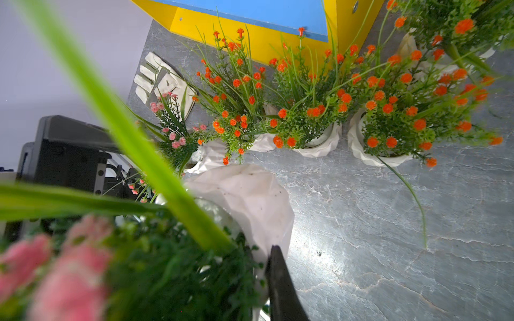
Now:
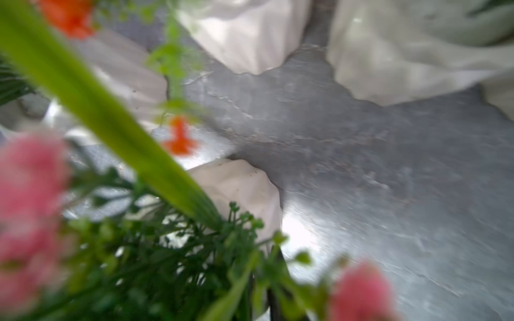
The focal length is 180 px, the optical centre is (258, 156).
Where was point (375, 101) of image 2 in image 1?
[310, 157]
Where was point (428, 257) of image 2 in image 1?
[341, 228]
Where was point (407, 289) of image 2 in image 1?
[333, 246]
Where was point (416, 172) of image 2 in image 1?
[331, 187]
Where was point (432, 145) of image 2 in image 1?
[336, 175]
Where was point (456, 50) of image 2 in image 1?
[301, 149]
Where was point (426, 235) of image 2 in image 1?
[339, 217]
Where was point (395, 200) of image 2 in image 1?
[323, 200]
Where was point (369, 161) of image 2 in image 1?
[311, 182]
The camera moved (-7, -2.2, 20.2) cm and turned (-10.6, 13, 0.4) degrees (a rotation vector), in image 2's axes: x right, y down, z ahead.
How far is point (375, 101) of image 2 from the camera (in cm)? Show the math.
Same point in image 1: (310, 157)
Lens distortion: small
Corrected for the turn = (310, 157) rotated by (10.6, -13, -0.4) degrees = (268, 124)
Parallax in x = 268 - 375 = -107 px
Pixels from centre = 268 - 258 = 10 px
Depth = (focal length * move right - pixels from centre * move ahead) / parallax = (180 * (-7) - 10 * 20.2) / (-107) = (-1260 - 202) / (-107) = -1462 / (-107) = 13.7 cm
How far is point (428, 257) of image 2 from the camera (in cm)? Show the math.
Same point in image 1: (341, 228)
Lens distortion: small, but non-square pixels can throw off triangulation
Depth ~ 14.5 cm
